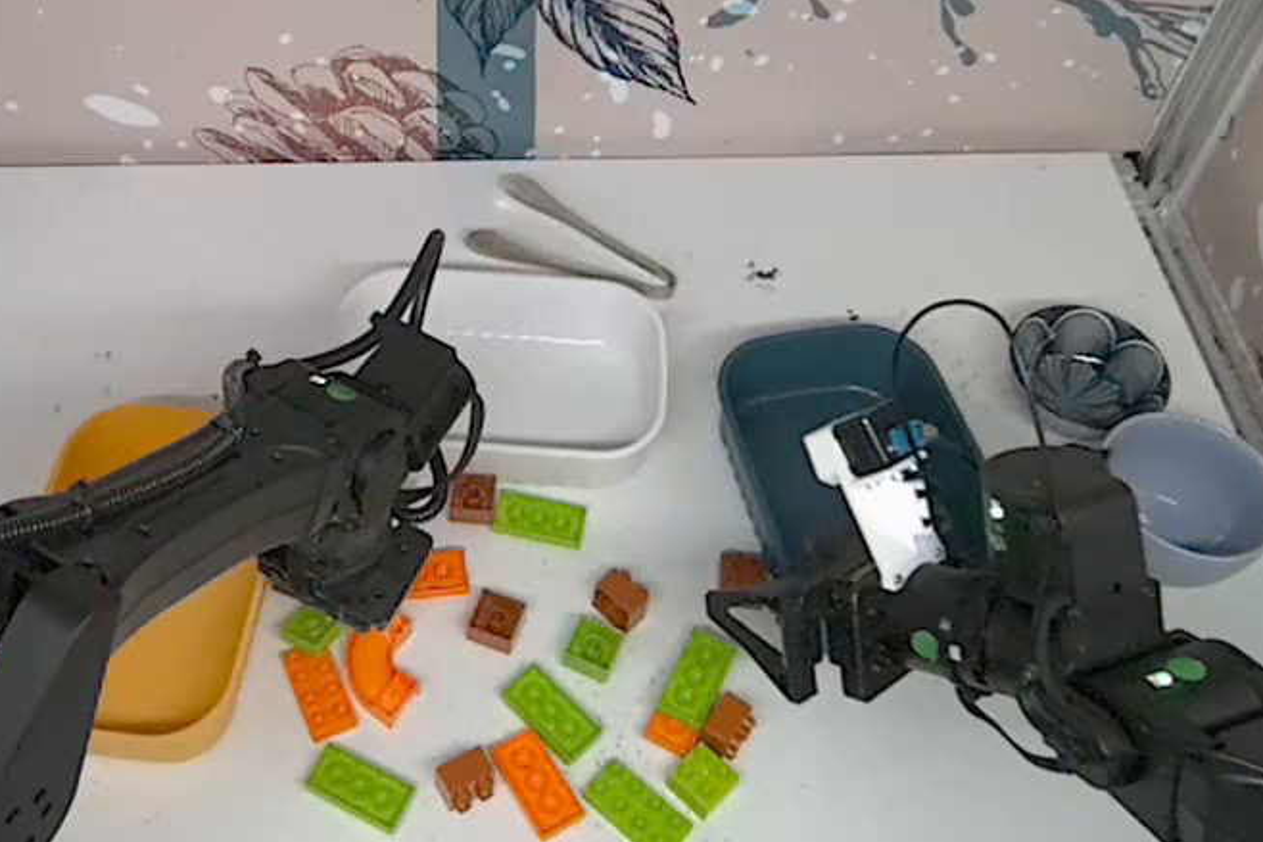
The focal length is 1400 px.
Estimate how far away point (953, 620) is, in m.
0.707
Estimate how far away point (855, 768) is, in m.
0.903
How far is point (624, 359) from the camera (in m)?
1.103
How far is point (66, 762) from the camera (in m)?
0.523
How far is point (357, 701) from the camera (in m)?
0.922
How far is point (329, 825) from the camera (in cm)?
87.5
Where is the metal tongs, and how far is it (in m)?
(559, 234), 1.214 m
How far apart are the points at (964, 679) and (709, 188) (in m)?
0.592
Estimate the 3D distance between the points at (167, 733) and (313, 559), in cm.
15.6
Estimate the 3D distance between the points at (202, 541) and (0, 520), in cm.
9.3
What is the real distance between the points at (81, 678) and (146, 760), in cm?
42.6
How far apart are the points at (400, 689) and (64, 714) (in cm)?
44.3
